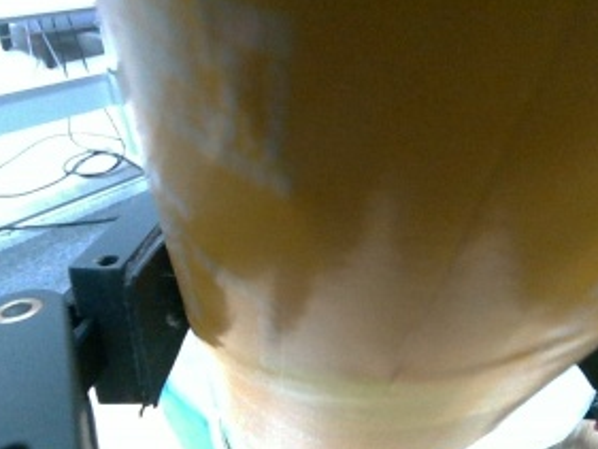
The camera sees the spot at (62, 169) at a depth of 2.00 m.
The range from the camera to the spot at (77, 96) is 1.85 m.
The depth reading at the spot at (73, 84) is 1.82 m.
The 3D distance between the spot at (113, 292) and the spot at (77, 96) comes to 2.02 m.
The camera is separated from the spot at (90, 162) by 2.05 m.
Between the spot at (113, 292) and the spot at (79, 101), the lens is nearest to the spot at (113, 292).
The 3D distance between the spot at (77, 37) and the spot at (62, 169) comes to 1.11 m.
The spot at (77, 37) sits 2.69 m from the camera.
